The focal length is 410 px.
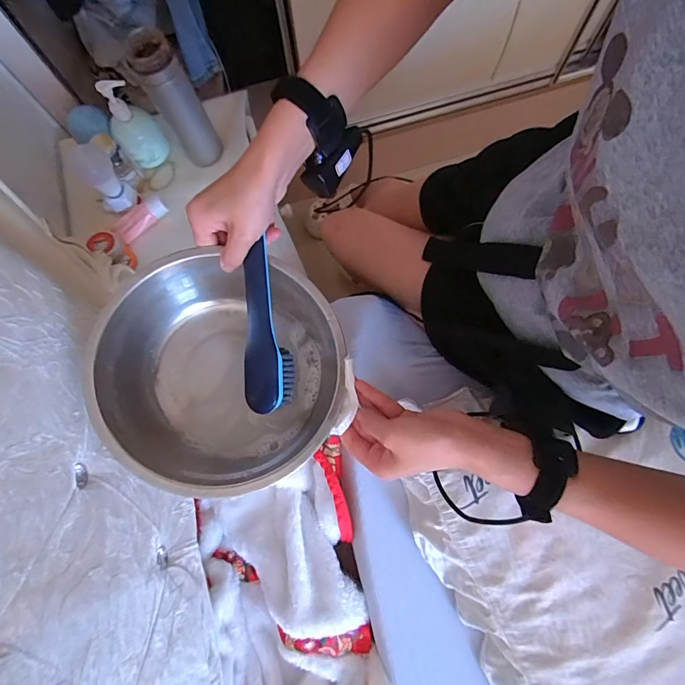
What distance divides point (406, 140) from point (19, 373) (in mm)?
1183

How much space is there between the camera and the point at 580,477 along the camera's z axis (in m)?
0.319

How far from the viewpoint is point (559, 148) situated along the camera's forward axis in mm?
414

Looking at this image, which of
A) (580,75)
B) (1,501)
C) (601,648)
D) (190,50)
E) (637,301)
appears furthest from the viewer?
(580,75)

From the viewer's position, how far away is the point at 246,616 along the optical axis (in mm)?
535

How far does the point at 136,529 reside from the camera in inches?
15.39

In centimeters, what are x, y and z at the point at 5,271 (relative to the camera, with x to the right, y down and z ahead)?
(-27.6, -5.8, 33.2)

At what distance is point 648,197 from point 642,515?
0.231 meters

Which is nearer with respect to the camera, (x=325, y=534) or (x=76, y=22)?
(x=325, y=534)

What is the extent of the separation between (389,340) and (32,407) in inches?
15.36

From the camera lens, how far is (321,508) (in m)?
0.491

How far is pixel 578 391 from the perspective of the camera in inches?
16.12

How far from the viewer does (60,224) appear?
0.729 meters

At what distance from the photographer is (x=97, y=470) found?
0.374 metres

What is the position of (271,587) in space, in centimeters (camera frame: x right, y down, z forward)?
(-8.5, 29.4, 48.6)

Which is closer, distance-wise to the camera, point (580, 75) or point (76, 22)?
point (76, 22)

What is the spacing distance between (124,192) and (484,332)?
0.628 metres

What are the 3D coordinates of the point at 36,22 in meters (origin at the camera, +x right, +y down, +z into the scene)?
(-0.575, -0.602, 0.763)

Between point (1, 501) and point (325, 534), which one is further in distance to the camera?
point (325, 534)

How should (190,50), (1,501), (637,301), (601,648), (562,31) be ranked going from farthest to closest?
1. (562,31)
2. (190,50)
3. (601,648)
4. (1,501)
5. (637,301)

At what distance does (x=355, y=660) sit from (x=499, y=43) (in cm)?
124.6

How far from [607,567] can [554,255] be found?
33.6 centimetres

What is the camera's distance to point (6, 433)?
0.974ft
